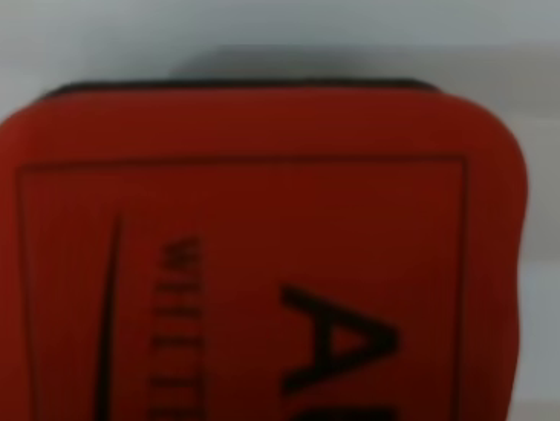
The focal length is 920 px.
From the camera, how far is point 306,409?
3.59 inches

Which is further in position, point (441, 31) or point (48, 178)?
point (441, 31)

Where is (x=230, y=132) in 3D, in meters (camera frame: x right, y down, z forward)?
(-0.005, -0.007, 0.089)

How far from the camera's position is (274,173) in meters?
0.089

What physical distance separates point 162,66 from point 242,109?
0.144ft

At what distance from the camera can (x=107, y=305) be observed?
8.9 centimetres

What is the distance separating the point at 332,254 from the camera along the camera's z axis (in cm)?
9.0

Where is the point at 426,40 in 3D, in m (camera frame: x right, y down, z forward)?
(0.020, -0.024, 0.134)

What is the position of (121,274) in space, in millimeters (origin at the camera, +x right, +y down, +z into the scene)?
(-15, 6, 89)

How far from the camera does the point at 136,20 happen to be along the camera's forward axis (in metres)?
0.128

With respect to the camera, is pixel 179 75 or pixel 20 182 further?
pixel 179 75

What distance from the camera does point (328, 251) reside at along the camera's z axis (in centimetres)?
9.0

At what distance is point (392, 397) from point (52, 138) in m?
0.042

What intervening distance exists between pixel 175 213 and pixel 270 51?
4.9 cm

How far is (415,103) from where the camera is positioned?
9.1 cm

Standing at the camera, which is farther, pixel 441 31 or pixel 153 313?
pixel 441 31

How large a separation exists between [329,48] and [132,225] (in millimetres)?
54

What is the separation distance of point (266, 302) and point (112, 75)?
5.3cm

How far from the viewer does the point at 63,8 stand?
0.416 ft

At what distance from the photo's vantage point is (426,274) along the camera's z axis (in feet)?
0.299
